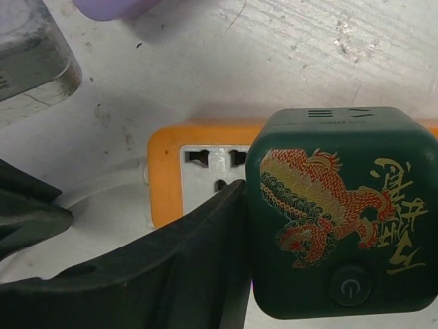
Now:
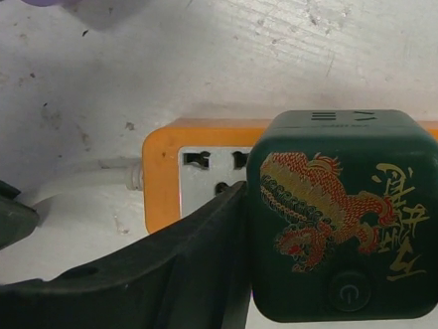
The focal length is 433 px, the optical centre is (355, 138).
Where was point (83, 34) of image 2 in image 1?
[138, 46]
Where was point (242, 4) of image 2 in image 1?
[279, 29]
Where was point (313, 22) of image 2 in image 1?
[343, 50]
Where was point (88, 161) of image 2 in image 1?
[129, 160]
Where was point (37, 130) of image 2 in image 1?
[89, 127]
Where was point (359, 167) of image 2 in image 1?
moved
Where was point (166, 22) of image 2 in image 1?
[209, 40]
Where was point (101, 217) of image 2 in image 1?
[134, 211]
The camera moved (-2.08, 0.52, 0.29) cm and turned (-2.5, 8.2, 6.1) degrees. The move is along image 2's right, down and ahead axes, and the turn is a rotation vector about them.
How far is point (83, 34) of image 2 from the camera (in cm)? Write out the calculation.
Same point in image 1: (138, 46)
Lens distortion: small
Corrected for the turn = (138, 46) rotated by (2.5, -8.2, -6.1) degrees = (40, 46)
Parallax in x = 40 - 83 = -43 px
Pixels from centre = 40 - 355 = -315 px
Depth = (focal length × move right - pixels from centre × move ahead) / parallax = (433 × (-2.08) - (-315) × 0.29) / (-43) = (-900.64 - (-91.35)) / (-43) = -809.29 / (-43) = 18.8 cm
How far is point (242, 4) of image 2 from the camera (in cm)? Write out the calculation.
Same point in image 1: (279, 29)
Lens distortion: small
Corrected for the turn = (279, 29) rotated by (2.5, -8.2, -6.1) degrees = (199, 17)
Parallax in x = 199 - 242 = -43 px
Pixels from centre = 199 - 355 = -156 px
Depth = (focal length × move right - pixels from centre × move ahead) / parallax = (433 × (-2.08) - (-156) × 0.29) / (-43) = (-900.64 - (-45.24)) / (-43) = -855.4 / (-43) = 19.9 cm
